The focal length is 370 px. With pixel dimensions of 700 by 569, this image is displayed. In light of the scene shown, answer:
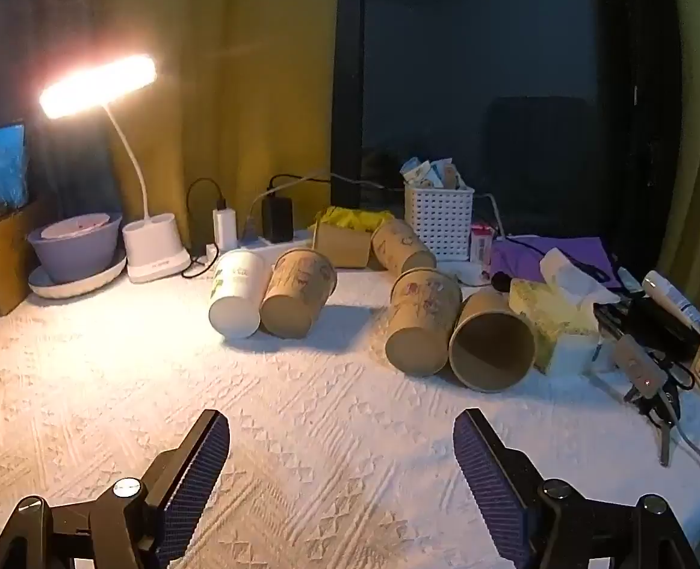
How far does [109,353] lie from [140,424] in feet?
0.415

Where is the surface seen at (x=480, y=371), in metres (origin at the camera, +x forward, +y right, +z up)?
(0.304, 0.114, -0.074)

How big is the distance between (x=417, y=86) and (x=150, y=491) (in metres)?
0.729

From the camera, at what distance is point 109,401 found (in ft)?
0.863

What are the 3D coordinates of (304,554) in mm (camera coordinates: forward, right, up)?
(162, -24, -146)

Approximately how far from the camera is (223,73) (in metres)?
0.496

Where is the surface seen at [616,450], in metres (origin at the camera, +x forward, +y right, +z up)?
(0.217, 0.213, -0.125)

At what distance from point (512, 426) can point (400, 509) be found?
0.114m

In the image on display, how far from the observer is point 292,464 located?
22.4 centimetres

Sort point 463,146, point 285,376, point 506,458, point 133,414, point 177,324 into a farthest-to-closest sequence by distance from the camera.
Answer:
point 463,146
point 177,324
point 285,376
point 133,414
point 506,458

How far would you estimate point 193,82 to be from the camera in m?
0.490

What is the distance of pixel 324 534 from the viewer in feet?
0.574

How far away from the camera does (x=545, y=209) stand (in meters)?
0.833

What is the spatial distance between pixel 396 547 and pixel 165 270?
0.486 meters

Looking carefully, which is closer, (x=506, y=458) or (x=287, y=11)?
(x=506, y=458)

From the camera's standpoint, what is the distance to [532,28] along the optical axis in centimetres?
64.0

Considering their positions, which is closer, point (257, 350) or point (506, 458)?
point (506, 458)

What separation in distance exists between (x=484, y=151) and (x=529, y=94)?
204 millimetres

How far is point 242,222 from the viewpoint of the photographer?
22.69 inches

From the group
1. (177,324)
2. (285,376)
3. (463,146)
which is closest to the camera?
(285,376)

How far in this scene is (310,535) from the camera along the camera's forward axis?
174mm

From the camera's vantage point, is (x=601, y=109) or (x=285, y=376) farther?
(x=601, y=109)

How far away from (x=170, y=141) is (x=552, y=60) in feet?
2.804
